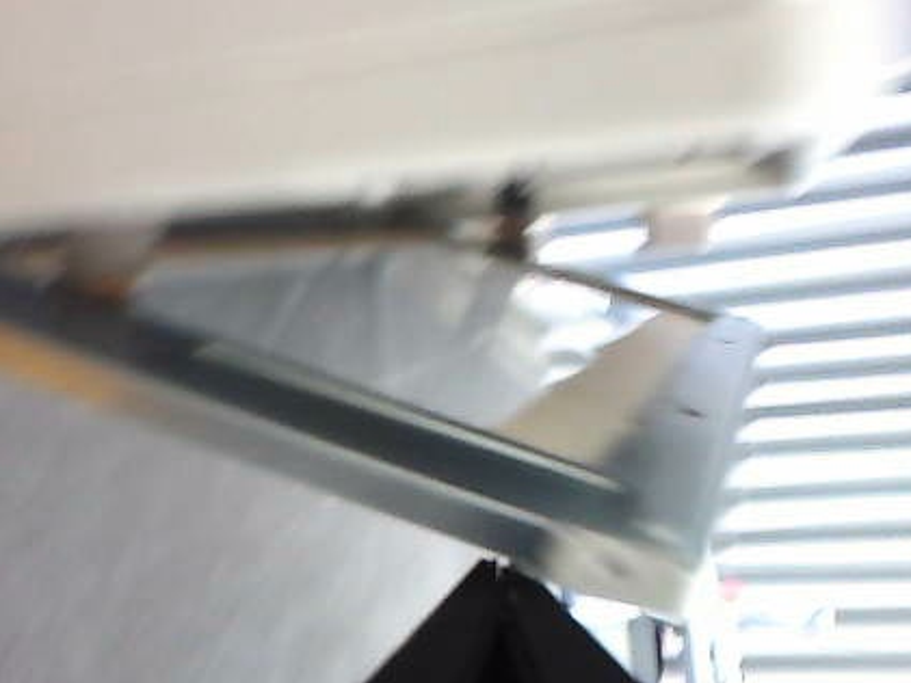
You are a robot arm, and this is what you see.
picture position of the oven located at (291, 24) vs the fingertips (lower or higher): higher
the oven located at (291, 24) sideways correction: left: 1.0 in
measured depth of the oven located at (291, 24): 4.3 in
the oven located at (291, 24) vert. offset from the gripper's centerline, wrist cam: up: 2.8 in
